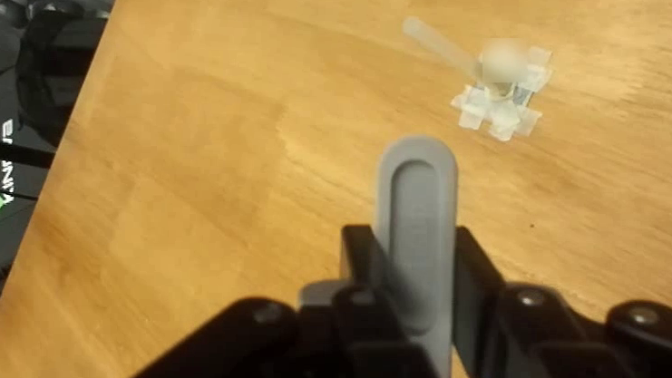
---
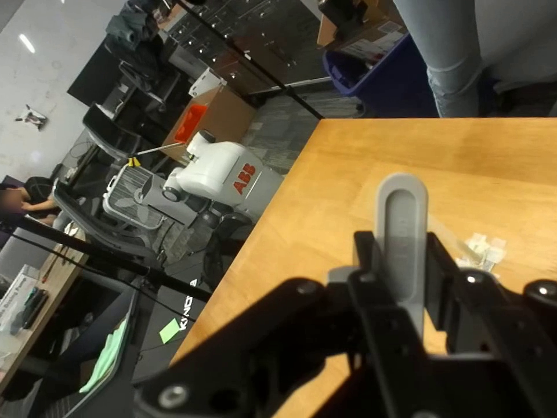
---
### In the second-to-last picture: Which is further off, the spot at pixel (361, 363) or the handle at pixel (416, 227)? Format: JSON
{"value": "handle at pixel (416, 227)"}

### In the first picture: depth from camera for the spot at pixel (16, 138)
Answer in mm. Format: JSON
{"value_mm": 1552}

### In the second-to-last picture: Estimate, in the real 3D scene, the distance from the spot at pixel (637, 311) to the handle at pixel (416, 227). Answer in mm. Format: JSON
{"value_mm": 50}

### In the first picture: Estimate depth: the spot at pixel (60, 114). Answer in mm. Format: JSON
{"value_mm": 1366}

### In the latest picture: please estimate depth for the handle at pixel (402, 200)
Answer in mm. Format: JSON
{"value_mm": 154}

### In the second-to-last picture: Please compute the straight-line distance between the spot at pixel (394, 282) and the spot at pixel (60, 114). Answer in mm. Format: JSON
{"value_mm": 1359}

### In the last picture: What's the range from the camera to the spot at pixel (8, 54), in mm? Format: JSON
{"value_mm": 4480}

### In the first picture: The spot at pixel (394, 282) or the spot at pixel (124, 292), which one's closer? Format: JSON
{"value": "spot at pixel (394, 282)"}

